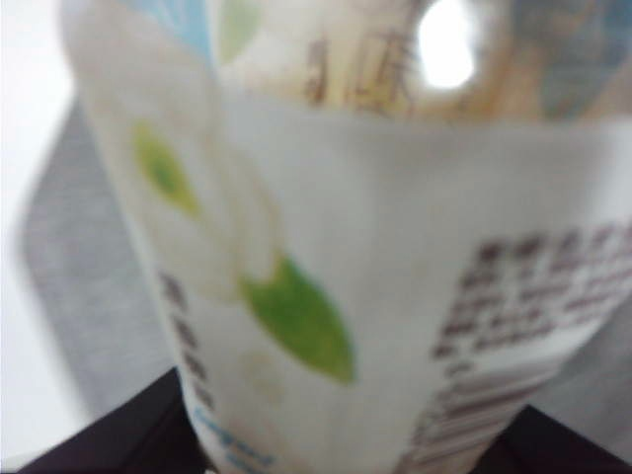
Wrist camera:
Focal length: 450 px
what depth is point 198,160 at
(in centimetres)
13.2 centimetres

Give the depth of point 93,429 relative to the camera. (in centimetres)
7.7 centimetres

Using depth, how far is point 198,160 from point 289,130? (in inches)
1.2 inches

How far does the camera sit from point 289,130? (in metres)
0.123 metres

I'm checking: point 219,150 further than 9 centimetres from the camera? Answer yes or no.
Yes

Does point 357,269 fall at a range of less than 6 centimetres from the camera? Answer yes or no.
No

